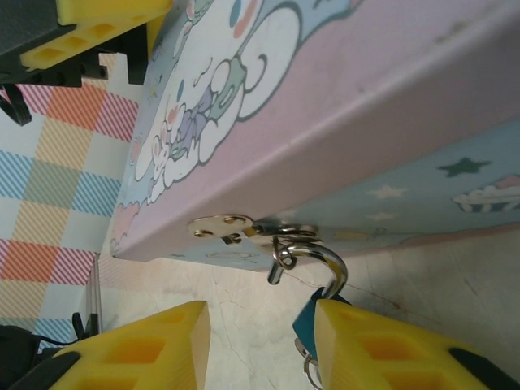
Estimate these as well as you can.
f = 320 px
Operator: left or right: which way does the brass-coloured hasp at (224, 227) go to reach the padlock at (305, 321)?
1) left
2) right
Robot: 2
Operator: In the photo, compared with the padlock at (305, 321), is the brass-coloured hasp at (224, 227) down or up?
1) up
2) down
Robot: 1
